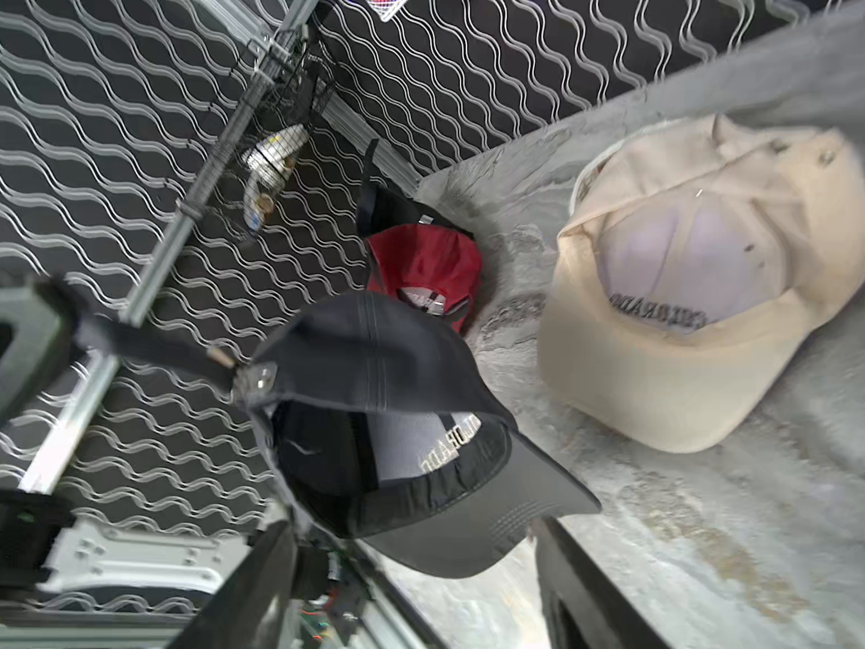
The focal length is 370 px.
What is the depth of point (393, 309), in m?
0.20
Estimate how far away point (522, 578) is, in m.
0.38
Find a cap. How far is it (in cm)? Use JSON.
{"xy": [722, 238], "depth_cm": 33.1}
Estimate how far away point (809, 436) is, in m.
0.27
